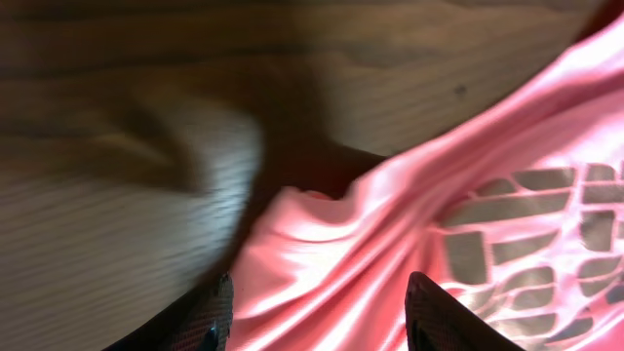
the surface at (x=414, y=82) camera distance ... 12.6 cm.
the surface at (x=583, y=260) camera range ... 19.9 cm.
the surface at (x=513, y=234) / the surface at (x=583, y=260) distance ... 7.2 cm.
depth reading for the surface at (x=510, y=46) ... 13.3 cm.
the surface at (x=513, y=234) depth estimate ... 17.1 cm.
viewer distance to the surface at (x=45, y=189) ... 10.1 cm.
